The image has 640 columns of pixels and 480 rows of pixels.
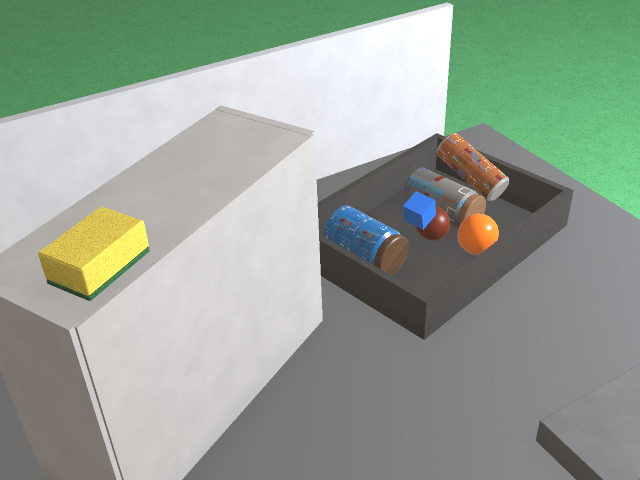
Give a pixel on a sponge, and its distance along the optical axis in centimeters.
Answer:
(94, 253), 74.8 centimeters

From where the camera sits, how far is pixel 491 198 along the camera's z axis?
1343 mm

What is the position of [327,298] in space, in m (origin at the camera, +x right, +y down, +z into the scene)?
(0.012, 0.094, 1.243)

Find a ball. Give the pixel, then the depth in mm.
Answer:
[436,226], 1312 mm

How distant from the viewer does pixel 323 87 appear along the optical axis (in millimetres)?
1602

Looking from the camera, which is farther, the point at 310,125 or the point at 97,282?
the point at 310,125

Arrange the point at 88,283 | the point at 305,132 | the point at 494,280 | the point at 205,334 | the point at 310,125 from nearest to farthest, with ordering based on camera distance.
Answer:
the point at 88,283, the point at 205,334, the point at 305,132, the point at 494,280, the point at 310,125

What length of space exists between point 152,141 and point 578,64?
8.758 ft

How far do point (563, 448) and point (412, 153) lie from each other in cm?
66.5

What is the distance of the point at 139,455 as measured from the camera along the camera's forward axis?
878mm

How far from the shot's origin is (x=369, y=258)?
124.1cm

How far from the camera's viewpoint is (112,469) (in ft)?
2.788

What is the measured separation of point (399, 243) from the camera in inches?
49.07

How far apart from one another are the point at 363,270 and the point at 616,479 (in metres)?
0.464

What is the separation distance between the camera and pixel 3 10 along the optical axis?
14.427 feet

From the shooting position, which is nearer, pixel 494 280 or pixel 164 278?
pixel 164 278

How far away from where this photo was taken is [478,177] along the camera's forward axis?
133.7cm

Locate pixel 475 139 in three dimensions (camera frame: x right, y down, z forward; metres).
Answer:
(0.329, -0.213, 1.631)

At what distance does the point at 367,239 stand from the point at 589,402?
1.388ft
